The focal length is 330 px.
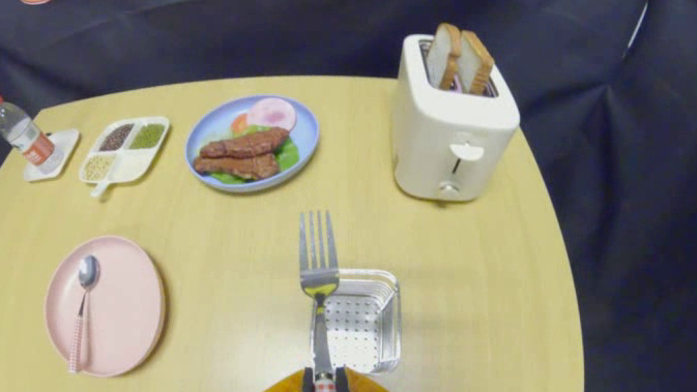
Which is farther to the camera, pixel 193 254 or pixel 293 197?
pixel 293 197

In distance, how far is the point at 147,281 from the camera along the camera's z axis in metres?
0.347

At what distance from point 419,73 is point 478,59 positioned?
7.4cm

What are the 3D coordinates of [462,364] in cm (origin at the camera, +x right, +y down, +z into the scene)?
(13.1, 21.1, 31.1)

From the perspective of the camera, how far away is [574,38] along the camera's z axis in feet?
1.766

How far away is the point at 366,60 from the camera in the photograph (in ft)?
2.285

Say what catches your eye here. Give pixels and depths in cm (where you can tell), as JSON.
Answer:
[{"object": "small bottle", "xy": [19, 128]}, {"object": "divided dish", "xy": [125, 149], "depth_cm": 48.0}, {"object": "wire cutlery holder", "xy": [366, 320]}, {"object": "fork", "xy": [318, 273]}, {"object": "pink plate", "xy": [115, 309], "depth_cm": 32.5}, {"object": "white toaster", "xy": [452, 123], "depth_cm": 32.2}]

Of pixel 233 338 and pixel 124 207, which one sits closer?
pixel 233 338

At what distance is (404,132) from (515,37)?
0.488 meters

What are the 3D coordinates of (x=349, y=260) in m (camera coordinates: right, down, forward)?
(0.002, 0.088, 0.394)

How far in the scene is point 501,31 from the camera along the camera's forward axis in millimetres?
586

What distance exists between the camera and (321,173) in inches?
18.80

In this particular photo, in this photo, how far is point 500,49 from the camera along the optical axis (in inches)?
24.65

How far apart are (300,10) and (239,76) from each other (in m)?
0.238

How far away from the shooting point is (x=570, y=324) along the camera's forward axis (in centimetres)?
33.6

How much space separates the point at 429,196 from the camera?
0.437 metres

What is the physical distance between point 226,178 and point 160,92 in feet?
1.216

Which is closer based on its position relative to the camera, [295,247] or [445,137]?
[445,137]
